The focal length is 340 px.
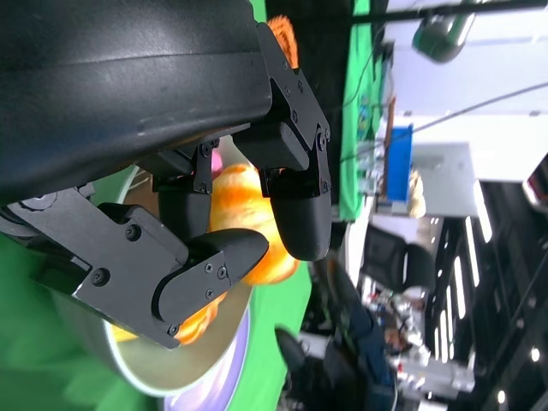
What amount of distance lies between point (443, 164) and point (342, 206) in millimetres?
723

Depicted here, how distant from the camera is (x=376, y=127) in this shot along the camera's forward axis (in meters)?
1.47

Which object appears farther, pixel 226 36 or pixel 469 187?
pixel 469 187

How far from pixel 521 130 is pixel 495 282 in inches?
153.44

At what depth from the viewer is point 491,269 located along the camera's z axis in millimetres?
5094

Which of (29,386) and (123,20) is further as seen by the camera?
(29,386)

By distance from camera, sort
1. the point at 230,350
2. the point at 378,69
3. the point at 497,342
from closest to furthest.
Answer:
the point at 230,350 → the point at 378,69 → the point at 497,342

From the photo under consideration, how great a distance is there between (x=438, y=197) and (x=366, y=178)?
1.654 feet

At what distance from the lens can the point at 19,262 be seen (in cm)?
21.5

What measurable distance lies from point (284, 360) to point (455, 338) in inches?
222.33

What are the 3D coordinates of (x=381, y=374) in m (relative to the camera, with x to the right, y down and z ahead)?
(0.079, 0.131, 0.259)

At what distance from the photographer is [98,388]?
28.2 centimetres

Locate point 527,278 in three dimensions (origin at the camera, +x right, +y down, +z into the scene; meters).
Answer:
(3.269, 0.951, 4.376)

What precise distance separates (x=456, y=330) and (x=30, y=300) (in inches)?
228.63

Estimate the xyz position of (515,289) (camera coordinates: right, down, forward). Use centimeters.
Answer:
(324.5, 114.6, 456.8)

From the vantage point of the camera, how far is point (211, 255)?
0.10 metres

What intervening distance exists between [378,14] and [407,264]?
1685mm

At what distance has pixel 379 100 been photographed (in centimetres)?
145.8

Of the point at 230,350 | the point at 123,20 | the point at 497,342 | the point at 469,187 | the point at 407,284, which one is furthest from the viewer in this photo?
the point at 497,342

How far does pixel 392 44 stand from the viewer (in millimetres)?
1788

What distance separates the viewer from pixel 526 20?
5.522 feet

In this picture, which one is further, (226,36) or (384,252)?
(384,252)

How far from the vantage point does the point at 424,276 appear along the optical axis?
6.581 ft
